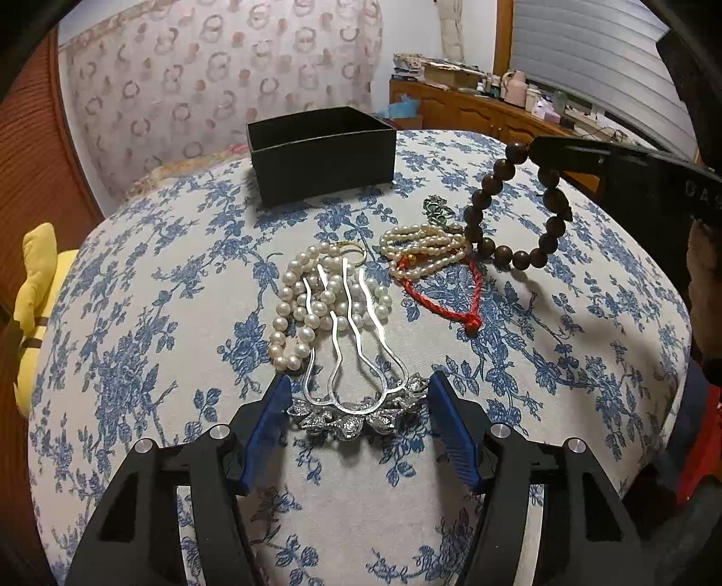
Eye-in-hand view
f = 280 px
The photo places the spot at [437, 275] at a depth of 173 mm.
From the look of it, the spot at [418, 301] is 160 mm from the camera.
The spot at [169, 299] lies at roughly 162 mm from the camera.
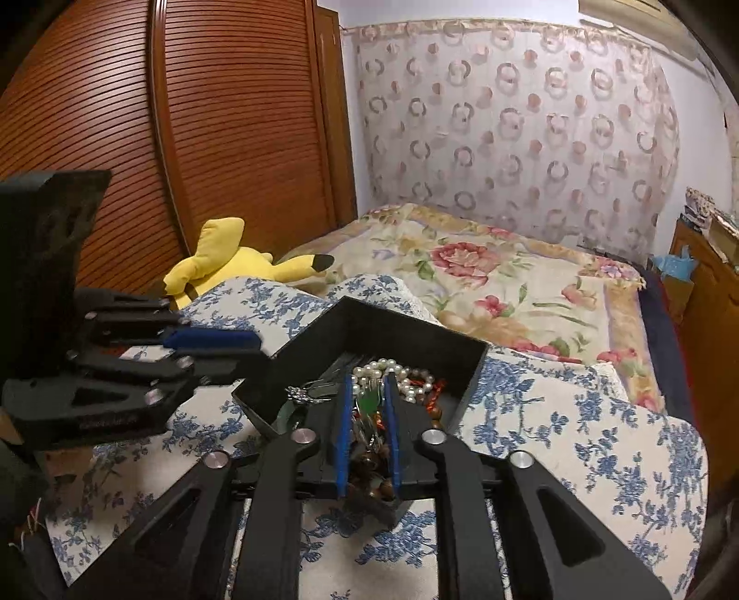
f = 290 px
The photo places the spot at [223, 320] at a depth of 336 mm.
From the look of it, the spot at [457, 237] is 1159 mm from the camera.
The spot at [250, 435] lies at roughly 203 mm from the camera.
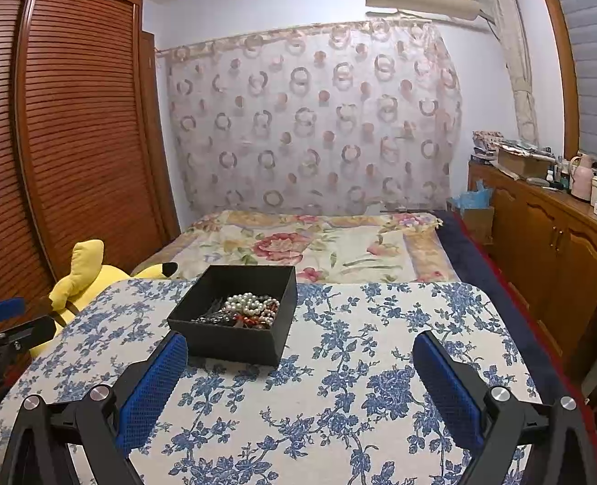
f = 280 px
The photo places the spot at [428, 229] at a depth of 1237 mm.
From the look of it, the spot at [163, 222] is 1414 mm from the camera.
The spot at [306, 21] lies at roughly 1663 mm from the camera.
